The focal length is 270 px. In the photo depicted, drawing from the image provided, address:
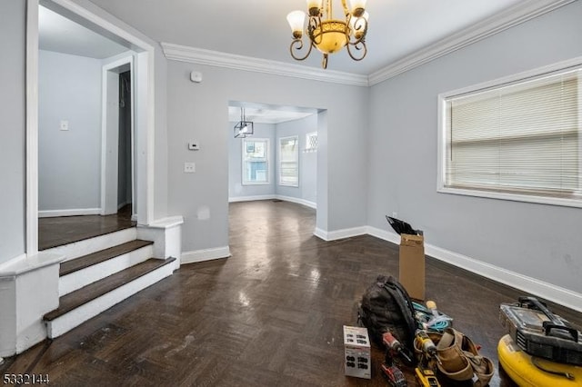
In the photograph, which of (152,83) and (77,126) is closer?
(152,83)

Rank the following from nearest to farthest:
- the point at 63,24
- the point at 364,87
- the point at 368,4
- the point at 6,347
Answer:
the point at 6,347
the point at 368,4
the point at 63,24
the point at 364,87

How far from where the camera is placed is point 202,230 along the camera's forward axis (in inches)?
144

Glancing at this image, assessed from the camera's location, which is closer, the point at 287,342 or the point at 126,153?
the point at 287,342

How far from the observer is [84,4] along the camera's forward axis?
245 cm

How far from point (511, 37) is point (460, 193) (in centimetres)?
171

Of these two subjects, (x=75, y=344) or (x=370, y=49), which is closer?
(x=75, y=344)

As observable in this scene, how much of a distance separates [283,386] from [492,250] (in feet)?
9.07

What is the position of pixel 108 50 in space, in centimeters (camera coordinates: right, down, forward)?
(-254, -199, 375)

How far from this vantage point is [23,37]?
1.94 meters

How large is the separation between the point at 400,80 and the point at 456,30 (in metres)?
1.09

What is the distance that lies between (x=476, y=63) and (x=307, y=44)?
1.99m

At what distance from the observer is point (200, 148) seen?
360cm

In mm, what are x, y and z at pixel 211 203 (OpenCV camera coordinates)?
(-1095, 144, 3703)

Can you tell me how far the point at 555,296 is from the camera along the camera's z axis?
249cm

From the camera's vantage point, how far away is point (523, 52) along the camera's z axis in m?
2.67

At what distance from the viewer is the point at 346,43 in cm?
200

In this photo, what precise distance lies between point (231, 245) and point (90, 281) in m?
2.07

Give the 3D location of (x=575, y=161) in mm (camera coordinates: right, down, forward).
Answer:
(2538, -288, 2404)

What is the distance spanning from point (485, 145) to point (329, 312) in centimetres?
262

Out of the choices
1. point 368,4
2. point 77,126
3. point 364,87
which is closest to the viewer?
point 368,4

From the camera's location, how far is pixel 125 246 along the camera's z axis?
3.01 metres

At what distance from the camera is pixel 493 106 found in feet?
9.86
